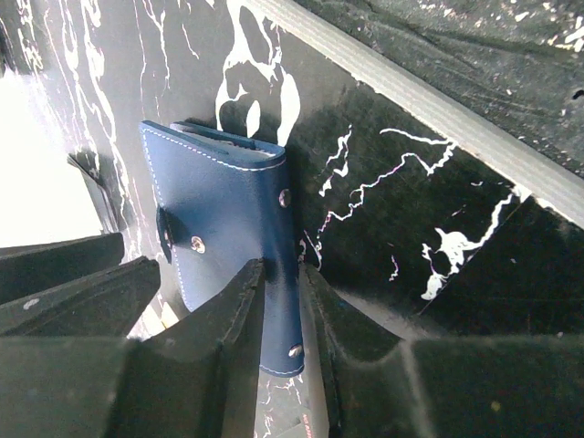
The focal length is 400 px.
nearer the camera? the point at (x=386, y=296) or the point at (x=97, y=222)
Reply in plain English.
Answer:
The closer one is the point at (x=386, y=296).
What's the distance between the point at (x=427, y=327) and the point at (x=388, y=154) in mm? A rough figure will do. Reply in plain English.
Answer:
That's roughly 53 mm.
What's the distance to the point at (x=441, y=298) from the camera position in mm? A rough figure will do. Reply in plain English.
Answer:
Maybe 108 mm.
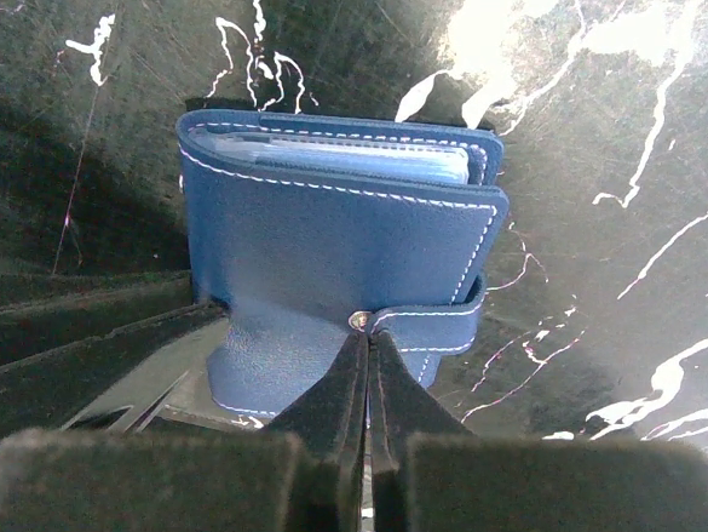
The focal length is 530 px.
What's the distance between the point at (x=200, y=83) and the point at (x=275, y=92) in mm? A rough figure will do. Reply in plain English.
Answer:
That's roughly 16 mm.
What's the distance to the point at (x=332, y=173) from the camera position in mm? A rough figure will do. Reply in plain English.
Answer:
Maybe 116 mm.
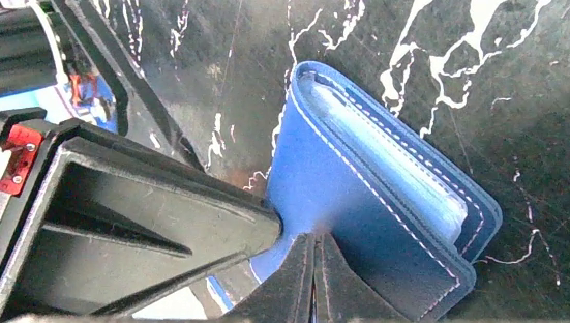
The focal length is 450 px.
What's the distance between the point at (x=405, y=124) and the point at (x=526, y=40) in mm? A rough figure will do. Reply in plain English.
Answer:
That's roughly 40 mm.
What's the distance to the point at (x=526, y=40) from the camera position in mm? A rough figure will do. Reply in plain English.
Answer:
Maybe 88 mm.
